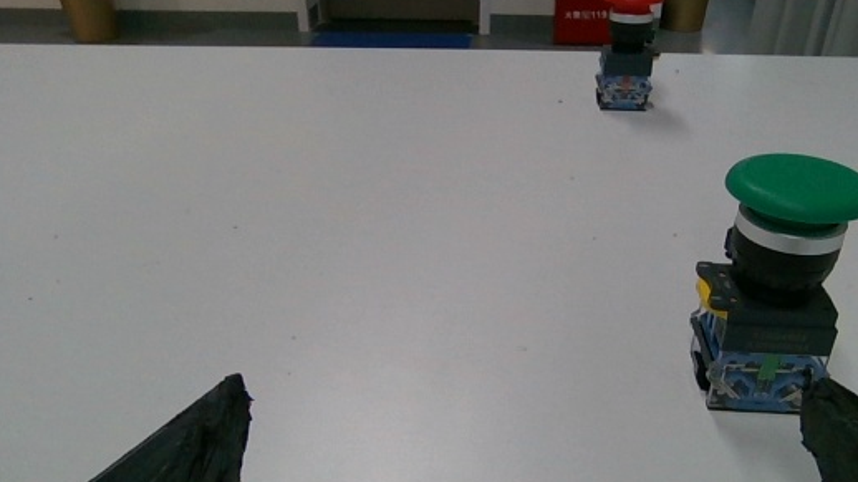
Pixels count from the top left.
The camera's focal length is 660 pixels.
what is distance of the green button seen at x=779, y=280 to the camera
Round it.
about 18 centimeters
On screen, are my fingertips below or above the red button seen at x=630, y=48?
below
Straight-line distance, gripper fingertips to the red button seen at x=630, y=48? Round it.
about 38 centimeters
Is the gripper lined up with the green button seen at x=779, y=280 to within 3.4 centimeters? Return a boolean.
false
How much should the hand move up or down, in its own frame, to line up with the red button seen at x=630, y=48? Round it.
3 centimeters down
